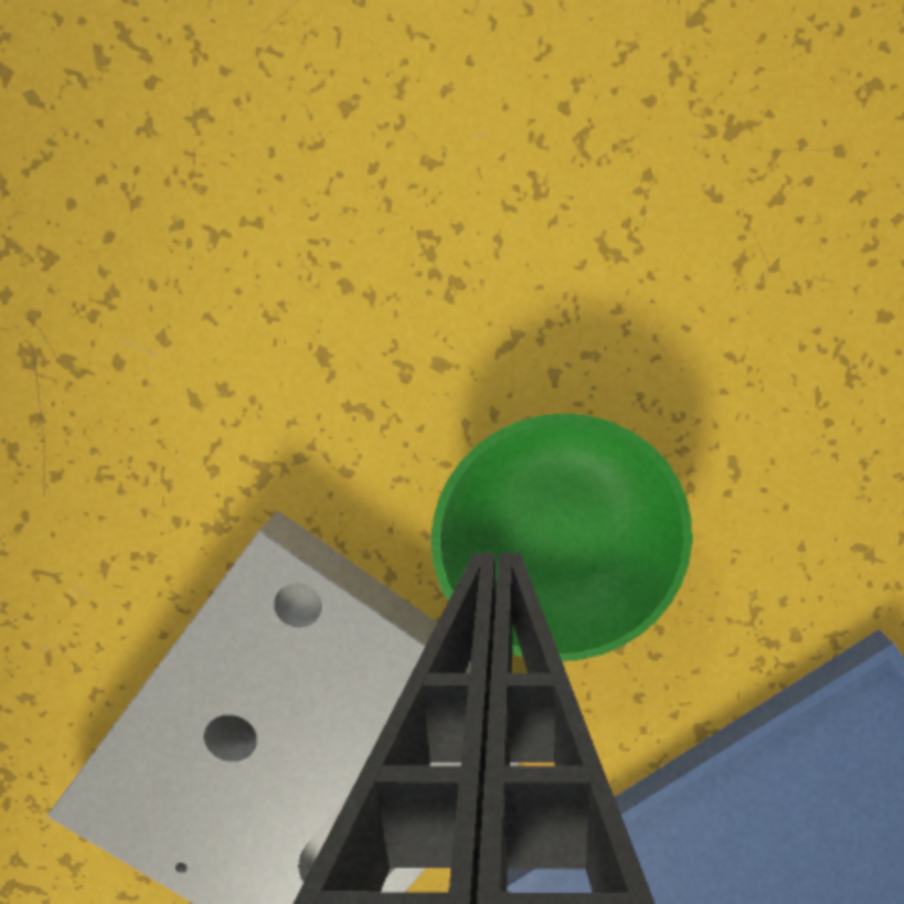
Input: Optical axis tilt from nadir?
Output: 13 degrees
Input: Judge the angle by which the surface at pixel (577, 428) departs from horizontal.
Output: 60 degrees
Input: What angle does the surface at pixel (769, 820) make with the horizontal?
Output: 0 degrees
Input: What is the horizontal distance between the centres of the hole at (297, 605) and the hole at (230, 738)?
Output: 0.054 meters
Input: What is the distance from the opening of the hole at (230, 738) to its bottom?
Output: 0.018 meters
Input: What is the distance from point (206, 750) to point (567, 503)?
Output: 0.148 meters
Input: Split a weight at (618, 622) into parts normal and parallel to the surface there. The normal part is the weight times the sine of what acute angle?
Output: 23 degrees
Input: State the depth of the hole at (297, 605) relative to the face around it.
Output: 0.005 meters
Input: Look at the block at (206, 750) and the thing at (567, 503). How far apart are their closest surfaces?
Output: 0.016 meters
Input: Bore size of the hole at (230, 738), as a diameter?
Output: 0.018 meters
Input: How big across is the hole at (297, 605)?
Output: 0.016 meters
